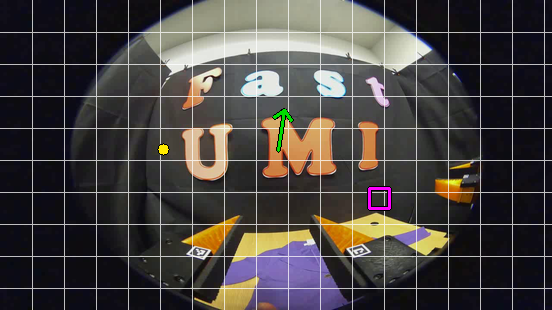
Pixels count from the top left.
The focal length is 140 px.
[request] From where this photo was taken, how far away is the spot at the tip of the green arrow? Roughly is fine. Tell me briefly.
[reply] That's 68 centimetres.
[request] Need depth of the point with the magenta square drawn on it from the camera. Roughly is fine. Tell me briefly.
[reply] The depth is 71 centimetres.
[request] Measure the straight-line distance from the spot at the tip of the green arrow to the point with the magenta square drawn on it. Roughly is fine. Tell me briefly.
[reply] Straight line: 89 centimetres.
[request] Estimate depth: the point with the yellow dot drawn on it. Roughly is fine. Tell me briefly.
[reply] Estimated at 66 centimetres.
